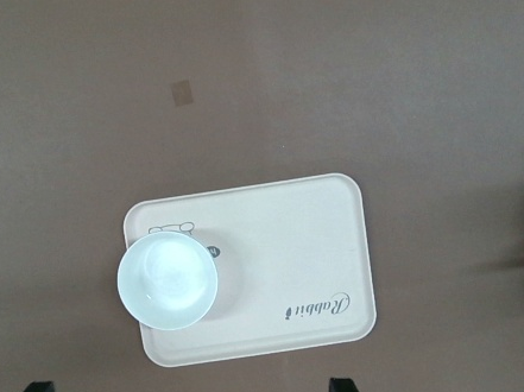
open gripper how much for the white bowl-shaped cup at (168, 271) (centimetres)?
11.8 centimetres

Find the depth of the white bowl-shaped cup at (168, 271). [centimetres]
58.4 centimetres

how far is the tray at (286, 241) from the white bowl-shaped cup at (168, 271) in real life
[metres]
0.157 metres

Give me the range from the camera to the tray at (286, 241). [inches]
23.5 inches

